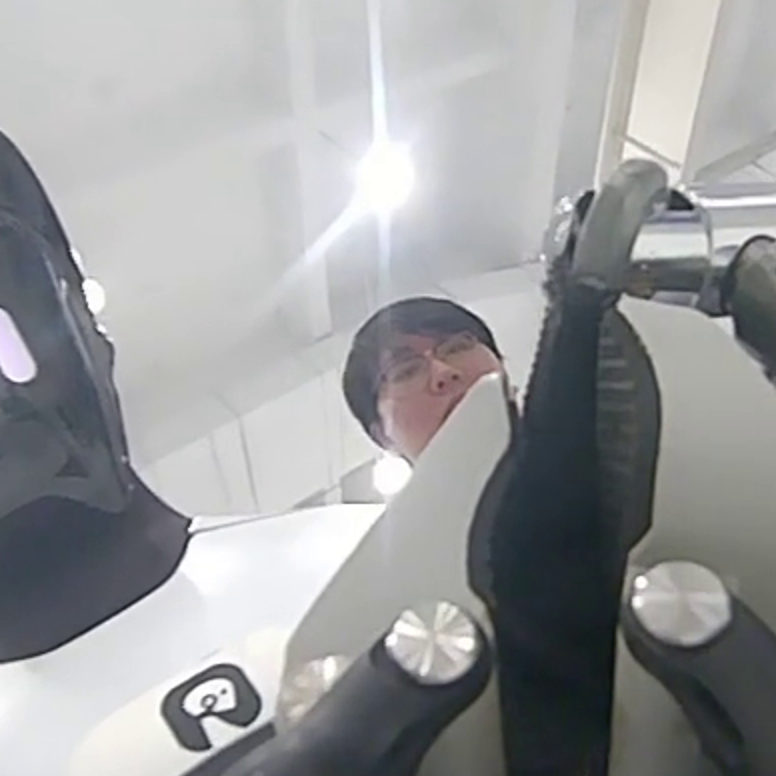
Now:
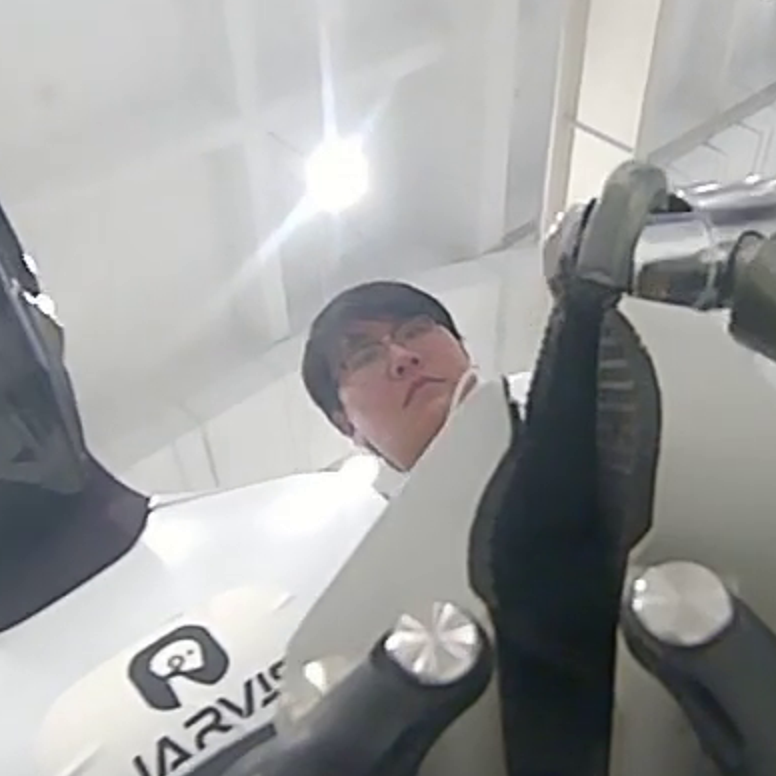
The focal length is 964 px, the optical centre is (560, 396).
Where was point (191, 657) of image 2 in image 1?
[223, 697]
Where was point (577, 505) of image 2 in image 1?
moved
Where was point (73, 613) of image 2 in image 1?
[110, 640]
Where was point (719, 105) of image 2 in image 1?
[769, 124]
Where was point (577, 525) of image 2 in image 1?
moved
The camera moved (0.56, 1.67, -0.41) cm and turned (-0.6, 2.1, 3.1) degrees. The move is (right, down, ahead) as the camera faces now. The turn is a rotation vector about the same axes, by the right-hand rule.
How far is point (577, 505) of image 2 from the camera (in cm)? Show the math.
Same point in image 1: it moved, so can't triangulate
Depth ≈ 11.8 cm
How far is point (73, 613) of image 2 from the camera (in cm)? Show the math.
Same point in image 1: (110, 640)
Lens distortion: too large to triangulate
Depth ≈ 37.3 cm
